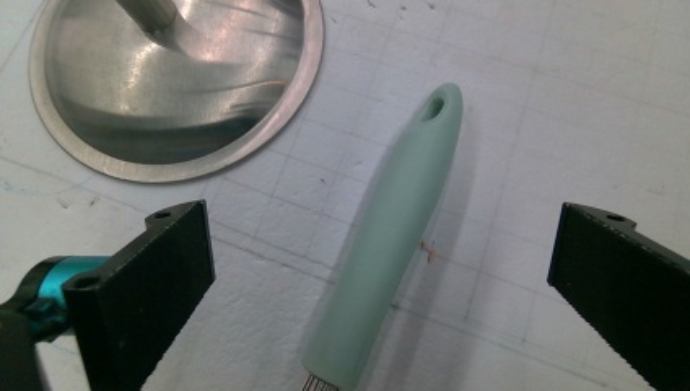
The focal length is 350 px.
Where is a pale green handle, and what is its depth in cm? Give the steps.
Position in the image: (406, 194)
Opposite edges: (362, 222), (417, 245)
Span in pixels = √((417 - 362)² + (245 - 222)²) = 60 px
True span ≈ 2.4 cm
Distance from the camera = focal length × true span / span in pixels = 350 × 2.4 / 60 = 14.0 cm
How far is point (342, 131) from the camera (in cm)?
16.2
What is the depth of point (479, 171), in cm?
15.4
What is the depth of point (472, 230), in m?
0.15
